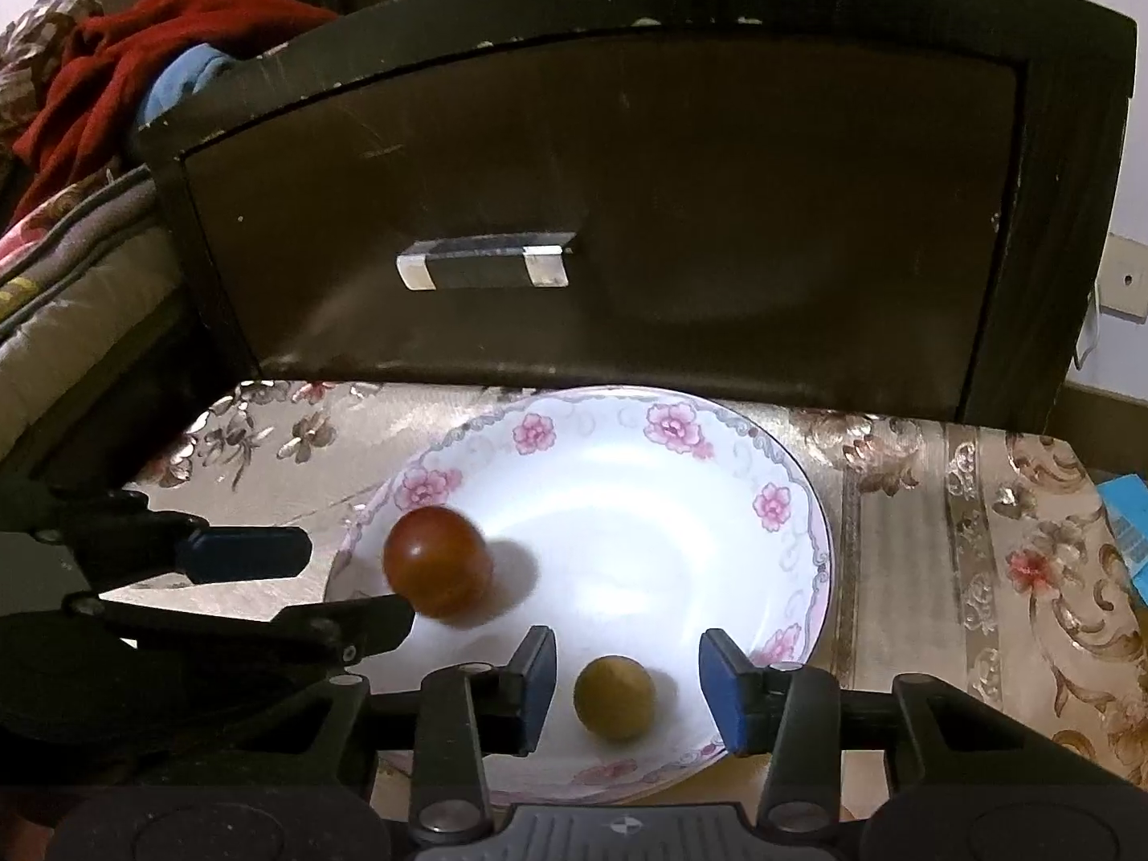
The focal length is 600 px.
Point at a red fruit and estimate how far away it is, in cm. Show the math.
Position in the image: (439, 562)
Endpoints: (438, 506), (438, 622)
Span in the image = 622 - 506 = 116 px
Actual span ~ 4.1 cm
Depth = focal length * actual span / span in the image = 600 * 4.1 / 116 = 21.2 cm
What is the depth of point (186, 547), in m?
0.142
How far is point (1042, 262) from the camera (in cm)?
18.2
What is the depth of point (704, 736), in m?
0.152
